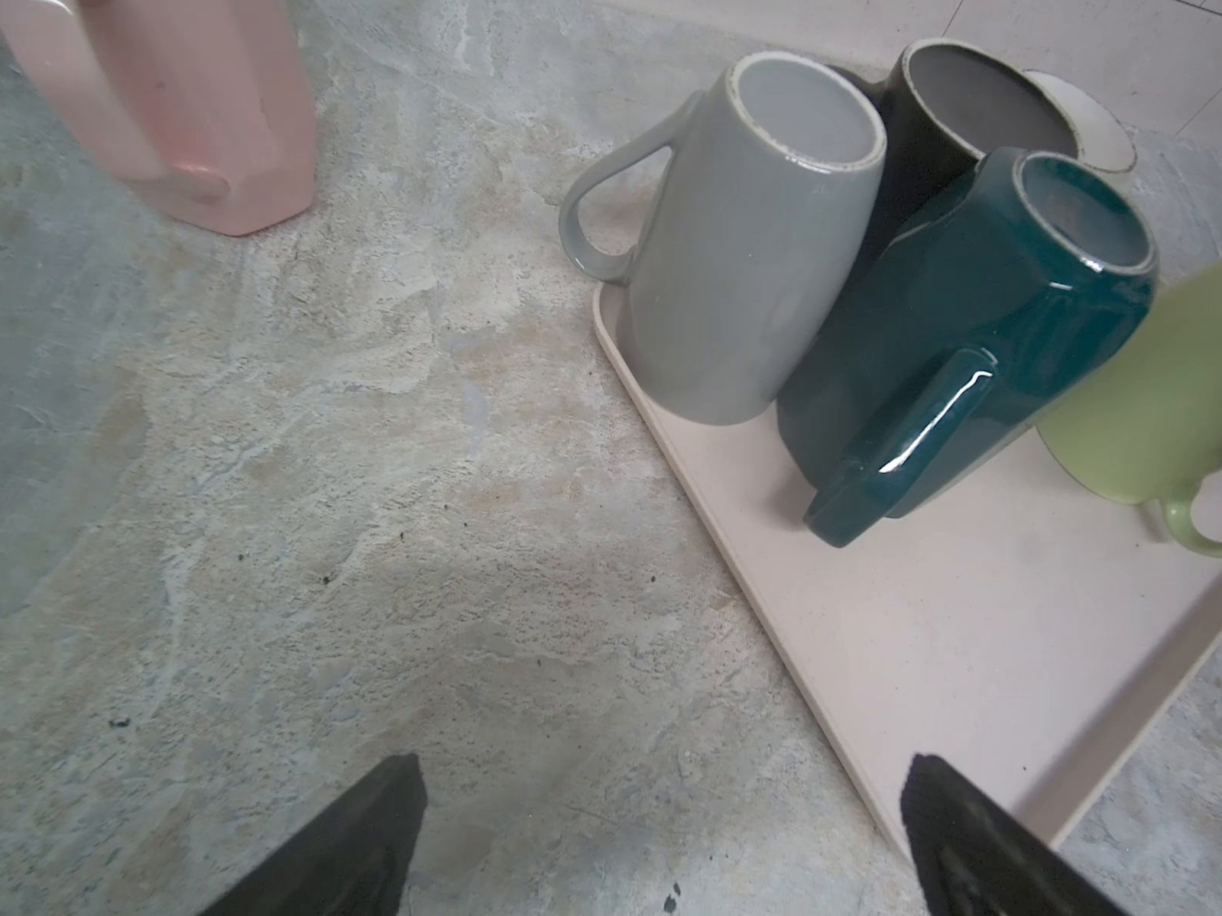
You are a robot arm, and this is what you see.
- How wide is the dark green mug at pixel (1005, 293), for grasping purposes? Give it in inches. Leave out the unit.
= 2.8
